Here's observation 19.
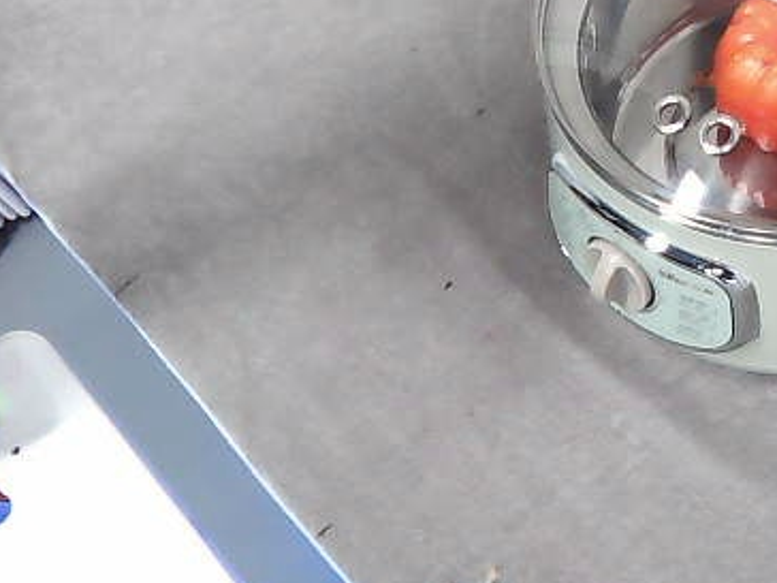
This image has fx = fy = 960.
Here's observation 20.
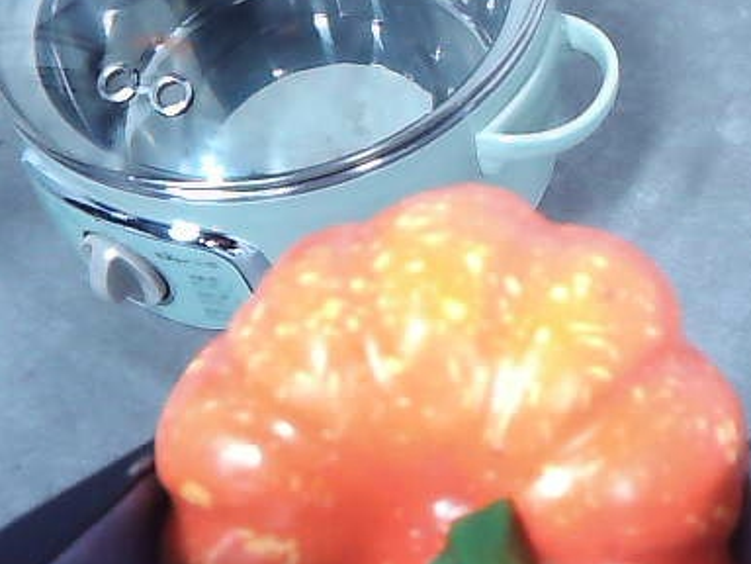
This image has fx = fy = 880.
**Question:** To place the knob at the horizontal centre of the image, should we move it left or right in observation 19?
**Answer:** left

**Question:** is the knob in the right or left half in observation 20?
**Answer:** left

